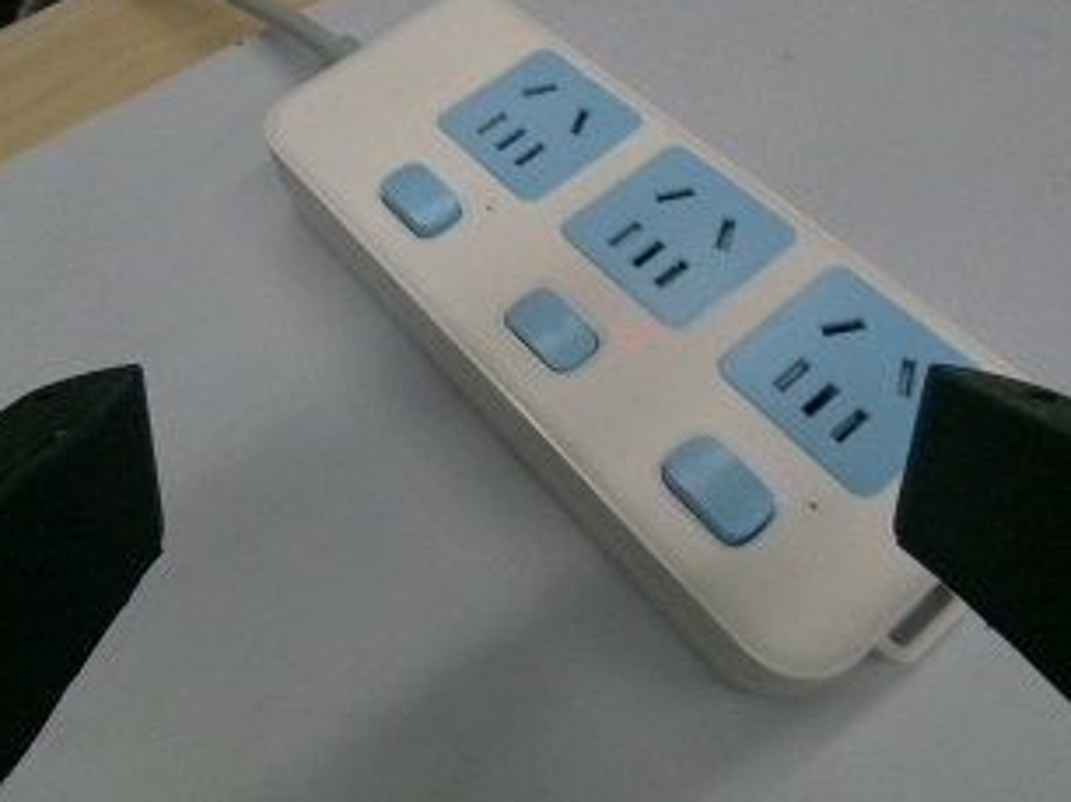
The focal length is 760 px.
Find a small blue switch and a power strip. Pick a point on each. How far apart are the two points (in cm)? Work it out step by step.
Small blue switch: at (712, 478), depth ≈ 12.6 cm
Power strip: at (687, 351), depth ≈ 13.8 cm
Gap across the image ≈ 2.1 cm
Depth gap = 13.8 − 12.6 = 1.2 cm
Straight-line distance = √(gap across the image² + depth gap²) = √(2.1² + 1.2²) = 2.4 cm
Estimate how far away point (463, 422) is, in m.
0.17
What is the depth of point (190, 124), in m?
0.22
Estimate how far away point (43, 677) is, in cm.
7.0
